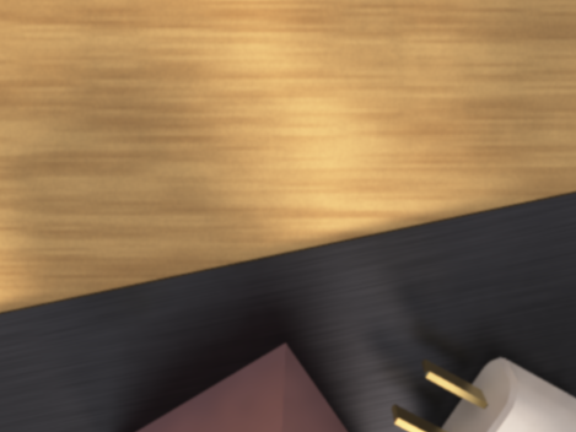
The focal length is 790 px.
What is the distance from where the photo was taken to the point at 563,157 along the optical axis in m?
0.173

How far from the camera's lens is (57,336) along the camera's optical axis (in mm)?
184

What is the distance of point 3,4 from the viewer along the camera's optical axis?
0.166 meters

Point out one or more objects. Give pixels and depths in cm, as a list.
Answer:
- plug [515, 415]: 16.5 cm

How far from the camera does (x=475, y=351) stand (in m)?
0.184

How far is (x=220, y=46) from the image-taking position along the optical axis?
0.167 meters

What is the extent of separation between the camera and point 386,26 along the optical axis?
0.166 metres

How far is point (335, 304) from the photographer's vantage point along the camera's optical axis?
7.12 inches

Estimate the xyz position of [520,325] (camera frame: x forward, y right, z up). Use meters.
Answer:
(0.182, 0.054, -0.025)

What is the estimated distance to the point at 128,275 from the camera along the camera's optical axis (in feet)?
0.595
